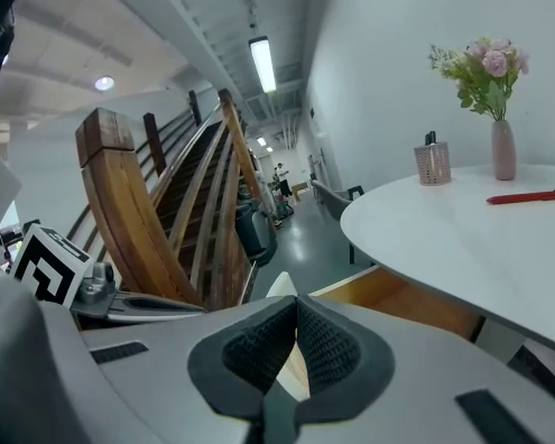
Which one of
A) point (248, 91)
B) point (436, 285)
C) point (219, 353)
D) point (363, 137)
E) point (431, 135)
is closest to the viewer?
point (219, 353)

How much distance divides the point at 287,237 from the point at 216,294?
166.8 cm

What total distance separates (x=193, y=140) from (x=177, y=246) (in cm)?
77.2

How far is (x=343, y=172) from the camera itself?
7.049ft

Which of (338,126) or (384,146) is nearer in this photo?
(384,146)

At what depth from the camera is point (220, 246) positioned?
51.07 inches

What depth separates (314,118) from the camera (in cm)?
264.6

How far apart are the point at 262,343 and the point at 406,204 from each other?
35.2cm

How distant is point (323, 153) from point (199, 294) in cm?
300.8

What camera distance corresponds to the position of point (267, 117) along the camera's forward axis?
3742mm

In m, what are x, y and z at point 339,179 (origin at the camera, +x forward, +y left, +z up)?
(2.507, -0.966, 0.662)

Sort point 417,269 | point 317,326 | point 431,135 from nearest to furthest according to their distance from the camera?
point 317,326
point 417,269
point 431,135

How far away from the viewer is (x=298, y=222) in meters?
3.139

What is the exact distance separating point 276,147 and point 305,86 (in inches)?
73.33

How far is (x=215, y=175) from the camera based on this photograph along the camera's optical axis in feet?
4.571

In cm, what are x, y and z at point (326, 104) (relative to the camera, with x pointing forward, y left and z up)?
(183.6, -60.7, 150.7)

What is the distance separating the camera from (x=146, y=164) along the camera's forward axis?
2.351 m

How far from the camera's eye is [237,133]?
88.06 inches

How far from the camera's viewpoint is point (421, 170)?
33.2 cm

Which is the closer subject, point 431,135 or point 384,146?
point 431,135

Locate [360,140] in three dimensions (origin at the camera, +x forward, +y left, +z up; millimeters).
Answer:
(1344, -752, 747)

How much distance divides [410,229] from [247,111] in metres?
3.842

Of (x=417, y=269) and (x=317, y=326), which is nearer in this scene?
(x=317, y=326)
